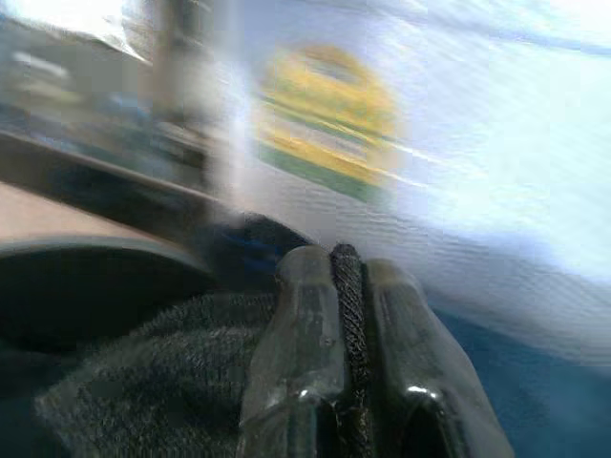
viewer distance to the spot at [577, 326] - 25.1 cm
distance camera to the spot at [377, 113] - 23.2 cm
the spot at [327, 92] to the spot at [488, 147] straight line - 9.9 cm
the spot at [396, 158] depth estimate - 24.2 cm
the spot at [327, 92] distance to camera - 24.1 cm
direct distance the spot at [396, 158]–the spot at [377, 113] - 3.1 cm
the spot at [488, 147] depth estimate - 21.3 cm
